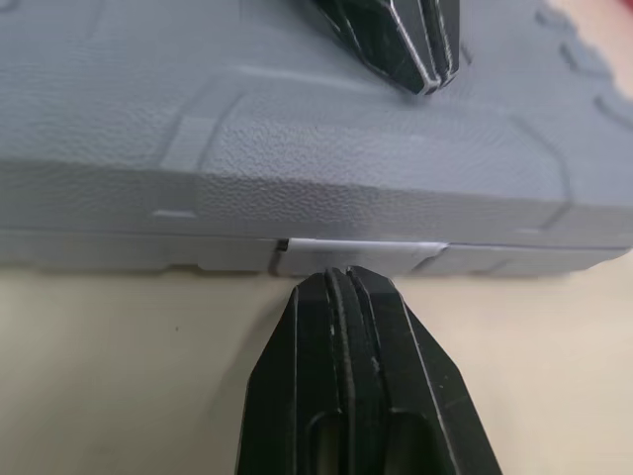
Which is farther out, point (31, 201) or the pale latch located at (351, 254)? Reply in plain English.
Answer: The pale latch located at (351, 254) is deeper.
Point (195, 332) is it farther from camera than point (55, 185)?
Answer: Yes.
How far is the pale latch located at (351, 254) located from point (234, 296)? Use meters. Reply in plain English.
Answer: Best guess: 0.034 m.
What distance separates point (104, 245) from the camera? Use meters. Reply in plain English.
Answer: The depth is 0.082 m.
What's the depth of point (520, 131) in this frame? Use meters. Reply in plain English.
Answer: That's 0.101 m.
